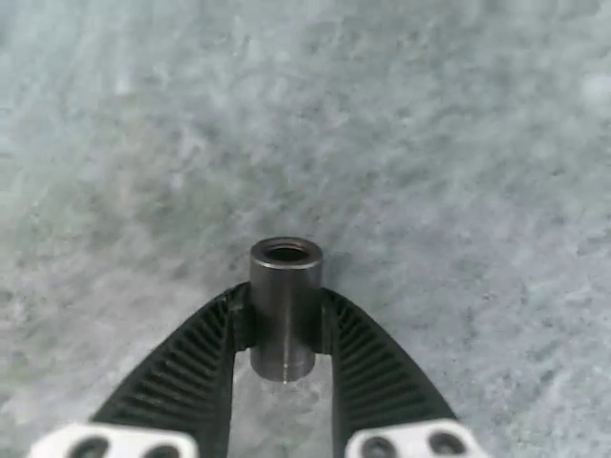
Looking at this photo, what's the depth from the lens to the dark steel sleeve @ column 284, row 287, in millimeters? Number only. 106
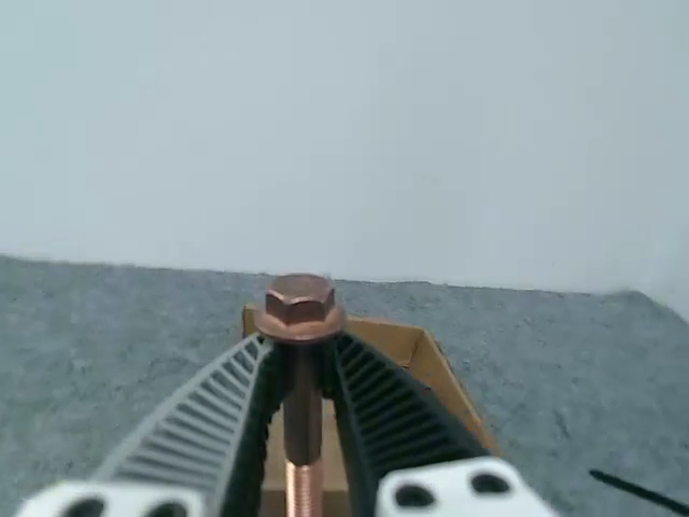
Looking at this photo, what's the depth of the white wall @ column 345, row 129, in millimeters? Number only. 586
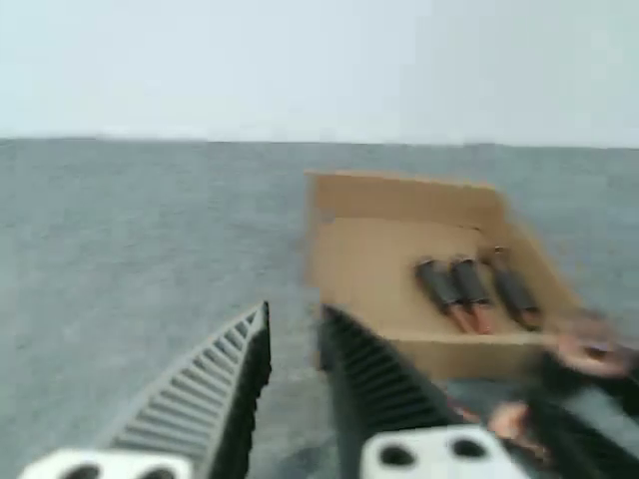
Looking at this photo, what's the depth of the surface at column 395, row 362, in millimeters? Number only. 86
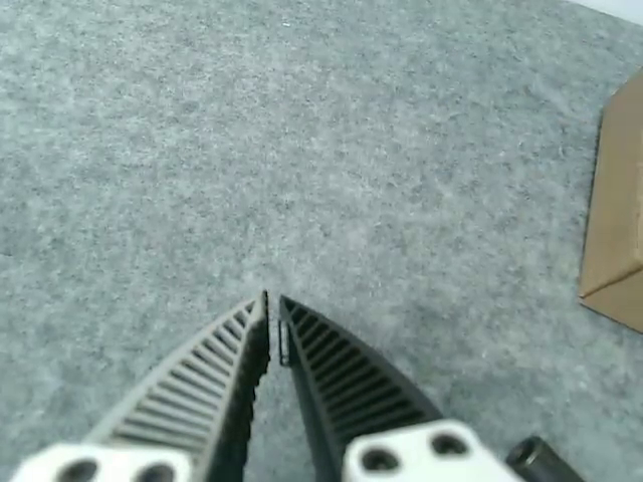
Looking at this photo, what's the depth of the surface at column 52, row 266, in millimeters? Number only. 175
